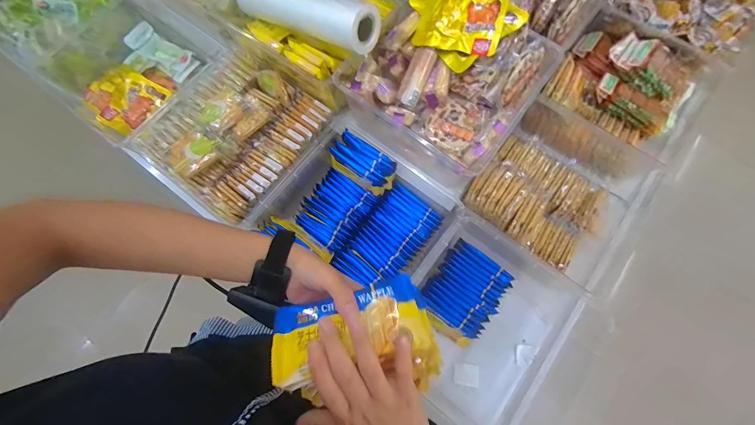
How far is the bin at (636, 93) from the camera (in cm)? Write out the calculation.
Endpoints: (568, 50), (684, 108)
True size ~ 28.6 cm
Size in the image = sqrt((684 - 568)**2 + (108 - 50)**2) = 130 px
Focal length ~ 320 px
Depth = focal length * true size / size in the image = 320 * 28.6 / 130 = 70.4 cm
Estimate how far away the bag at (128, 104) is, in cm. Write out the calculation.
Endpoints: (95, 123), (148, 78)
True size ~ 15.8 cm
Size in the image = sqrt((148 - 95)**2 + (123 - 78)**2) = 70 px
Depth = focal length * true size / size in the image = 320 * 15.8 / 70 = 72.2 cm
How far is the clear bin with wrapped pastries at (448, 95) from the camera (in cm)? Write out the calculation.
Endpoints: (514, 0), (388, 146)
True size ~ 34.3 cm
Size in the image = sqrt((514 - 388)**2 + (146 - 0)**2) = 193 px
Depth = focal length * true size / size in the image = 320 * 34.3 / 193 = 56.9 cm
